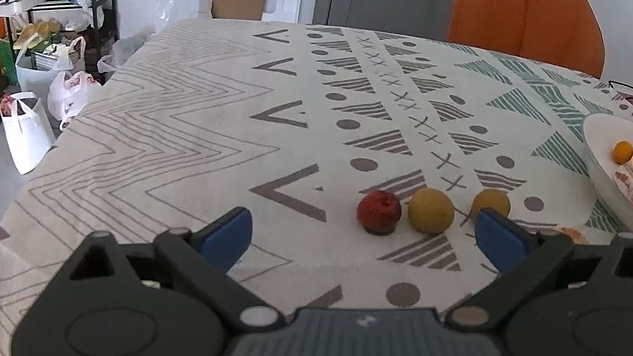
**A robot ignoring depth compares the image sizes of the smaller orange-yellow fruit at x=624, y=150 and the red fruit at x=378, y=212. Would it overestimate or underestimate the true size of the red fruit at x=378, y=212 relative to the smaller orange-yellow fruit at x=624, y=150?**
overestimate

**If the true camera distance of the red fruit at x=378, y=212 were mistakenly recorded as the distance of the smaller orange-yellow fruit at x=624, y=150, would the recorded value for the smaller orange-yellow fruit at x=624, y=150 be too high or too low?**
too low

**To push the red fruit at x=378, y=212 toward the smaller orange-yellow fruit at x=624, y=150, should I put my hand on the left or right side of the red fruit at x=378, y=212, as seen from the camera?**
left

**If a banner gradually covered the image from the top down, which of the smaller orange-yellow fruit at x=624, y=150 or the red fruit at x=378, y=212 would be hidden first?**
the smaller orange-yellow fruit

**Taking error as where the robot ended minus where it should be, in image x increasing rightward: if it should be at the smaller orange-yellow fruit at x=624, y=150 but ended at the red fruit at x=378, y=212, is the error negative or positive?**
negative

